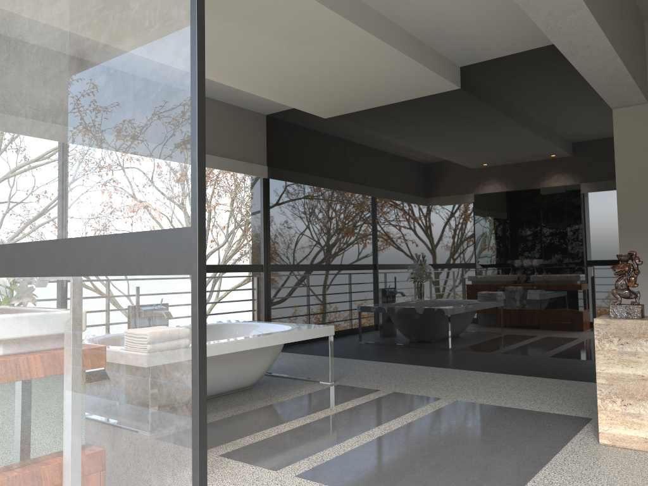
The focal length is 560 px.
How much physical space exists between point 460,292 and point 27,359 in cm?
396

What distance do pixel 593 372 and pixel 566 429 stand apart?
1.59 m

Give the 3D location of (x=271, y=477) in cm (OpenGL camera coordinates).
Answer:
(-26, -116, -271)

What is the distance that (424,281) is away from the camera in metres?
5.76

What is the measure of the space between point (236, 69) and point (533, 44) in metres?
2.68

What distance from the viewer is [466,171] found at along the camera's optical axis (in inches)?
218

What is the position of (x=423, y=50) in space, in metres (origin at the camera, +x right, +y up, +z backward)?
(0.88, 1.66, -4.98)

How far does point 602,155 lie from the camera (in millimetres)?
4791

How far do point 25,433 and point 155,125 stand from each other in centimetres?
179

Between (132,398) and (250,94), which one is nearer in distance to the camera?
(132,398)

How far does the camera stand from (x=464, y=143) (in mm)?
5551

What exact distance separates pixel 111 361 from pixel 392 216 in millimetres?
4119

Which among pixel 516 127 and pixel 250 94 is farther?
pixel 250 94

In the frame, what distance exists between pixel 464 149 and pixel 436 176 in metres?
0.38

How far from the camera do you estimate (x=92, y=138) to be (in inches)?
130

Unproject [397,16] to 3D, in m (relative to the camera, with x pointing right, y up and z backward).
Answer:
(0.59, 1.76, -4.47)

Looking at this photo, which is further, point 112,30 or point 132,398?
point 112,30

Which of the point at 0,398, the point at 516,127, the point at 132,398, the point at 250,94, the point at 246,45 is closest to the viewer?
the point at 132,398

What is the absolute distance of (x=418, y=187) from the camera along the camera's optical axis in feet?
19.2

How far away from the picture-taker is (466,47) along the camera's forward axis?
5.11 metres

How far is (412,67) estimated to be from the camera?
4993mm

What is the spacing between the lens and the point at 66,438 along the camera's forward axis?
2.64m

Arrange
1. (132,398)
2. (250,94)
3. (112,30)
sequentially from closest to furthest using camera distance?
(132,398) → (112,30) → (250,94)
